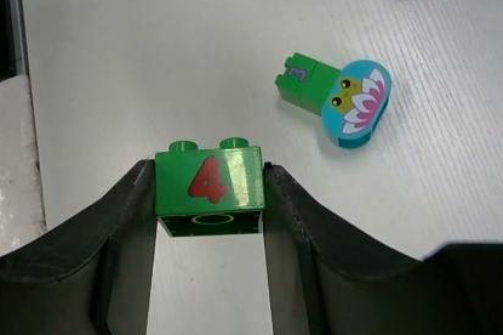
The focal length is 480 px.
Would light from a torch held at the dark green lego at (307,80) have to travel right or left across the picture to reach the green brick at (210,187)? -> left
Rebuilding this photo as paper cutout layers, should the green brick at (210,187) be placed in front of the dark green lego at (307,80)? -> yes
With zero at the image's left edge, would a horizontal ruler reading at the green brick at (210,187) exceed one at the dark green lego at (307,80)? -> no
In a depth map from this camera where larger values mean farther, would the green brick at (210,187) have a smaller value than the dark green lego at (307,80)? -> yes
